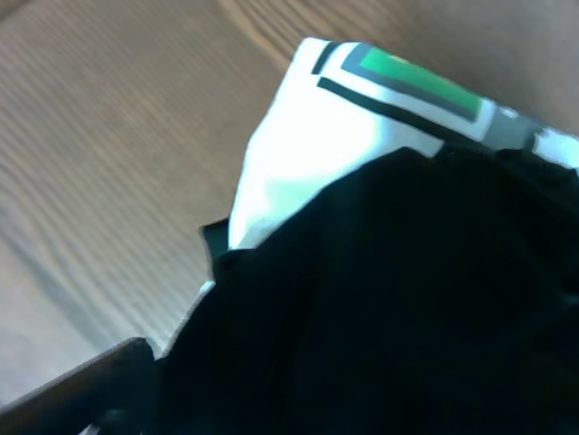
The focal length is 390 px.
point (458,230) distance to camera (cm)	11.0
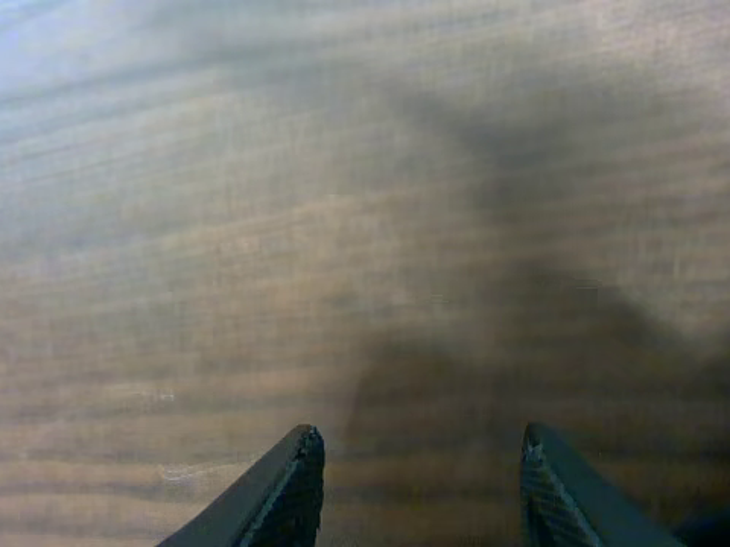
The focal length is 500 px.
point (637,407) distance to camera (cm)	9.6
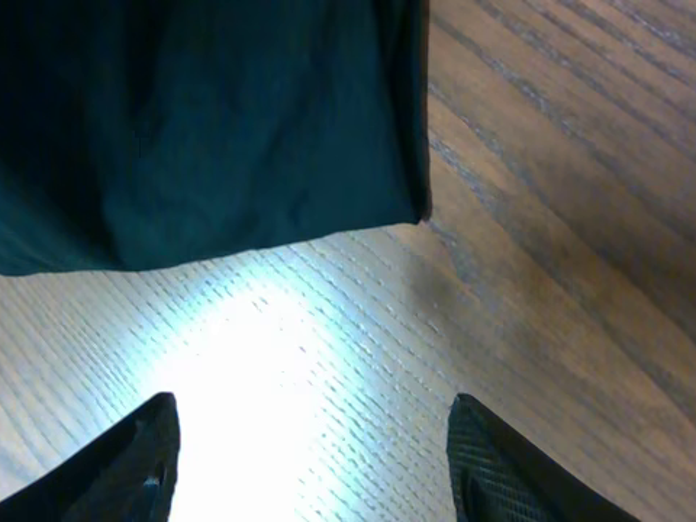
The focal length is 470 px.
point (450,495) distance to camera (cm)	15.6
